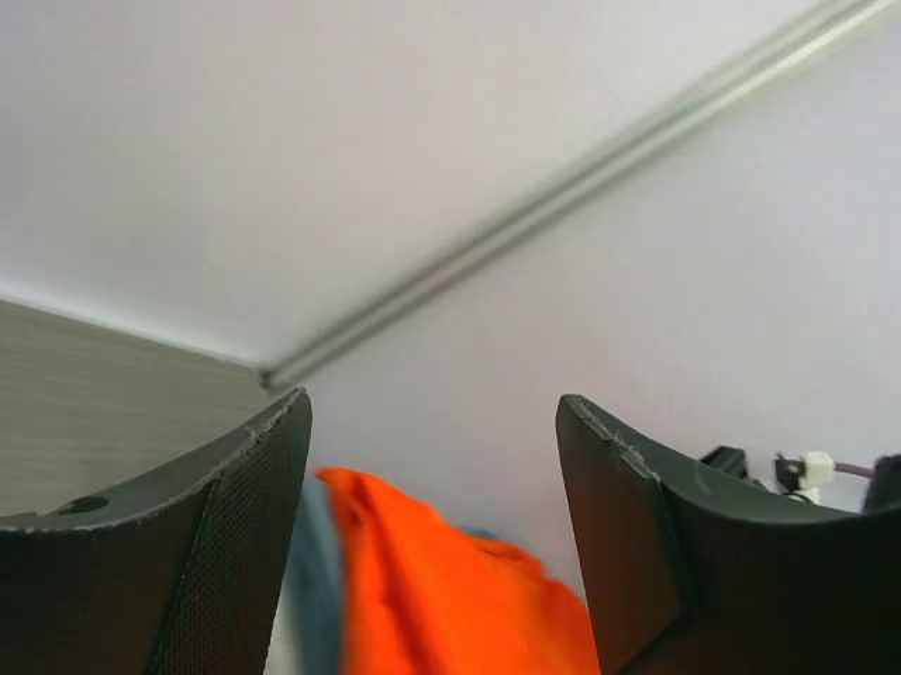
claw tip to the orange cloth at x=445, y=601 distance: 0.192 m
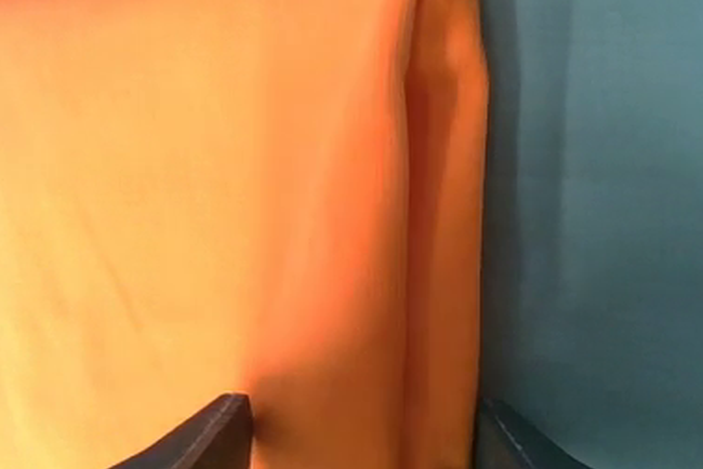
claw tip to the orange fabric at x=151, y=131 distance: 0.084 m
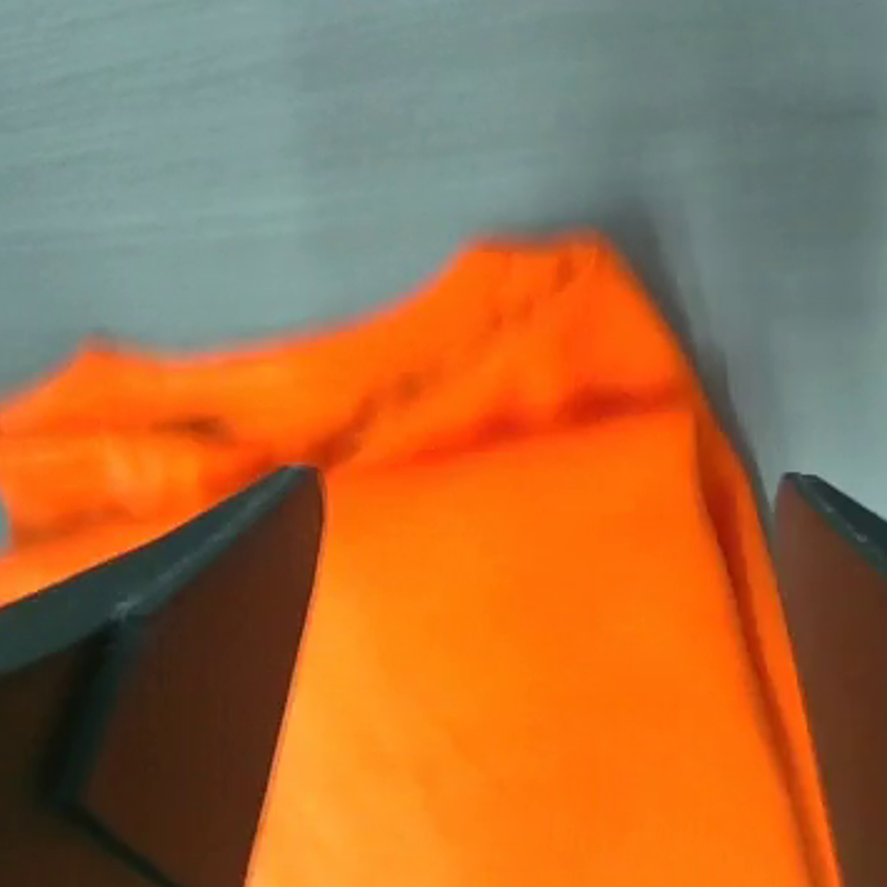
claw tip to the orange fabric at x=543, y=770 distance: 0.113 m
